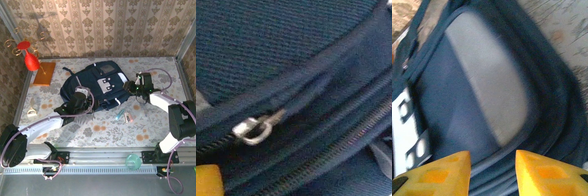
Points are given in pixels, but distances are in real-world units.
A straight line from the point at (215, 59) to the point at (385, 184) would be 11 cm long.
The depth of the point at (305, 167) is 12 cm.
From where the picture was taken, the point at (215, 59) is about 11 cm away.
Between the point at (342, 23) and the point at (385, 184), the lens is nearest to the point at (342, 23).
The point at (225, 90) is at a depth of 11 cm.
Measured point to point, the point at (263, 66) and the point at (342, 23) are 4 cm apart.
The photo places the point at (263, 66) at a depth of 11 cm.
